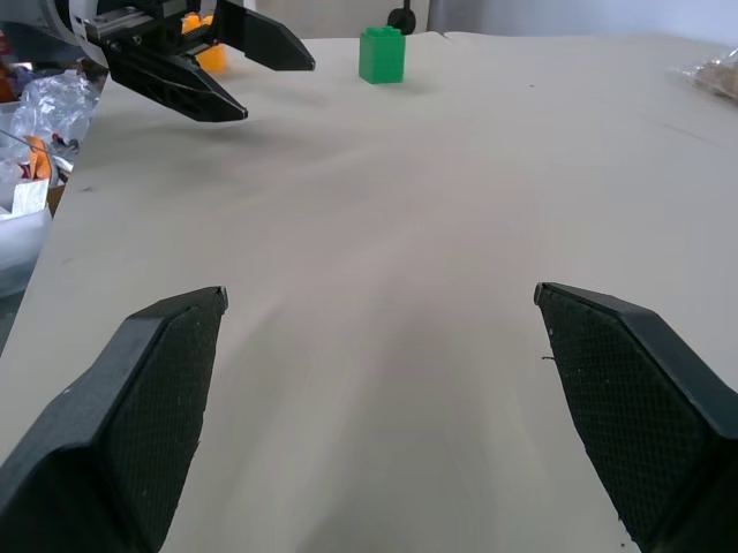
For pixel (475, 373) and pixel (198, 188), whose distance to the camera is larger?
Pixel (198, 188).

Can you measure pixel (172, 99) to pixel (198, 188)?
Roughly 6.3 cm.

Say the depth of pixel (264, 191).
Roughly 22.2 cm.

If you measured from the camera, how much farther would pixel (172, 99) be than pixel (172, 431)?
Roughly 17.3 cm.

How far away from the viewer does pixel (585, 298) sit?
Roughly 8.5 cm.

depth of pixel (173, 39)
Roughly 25.9 cm.

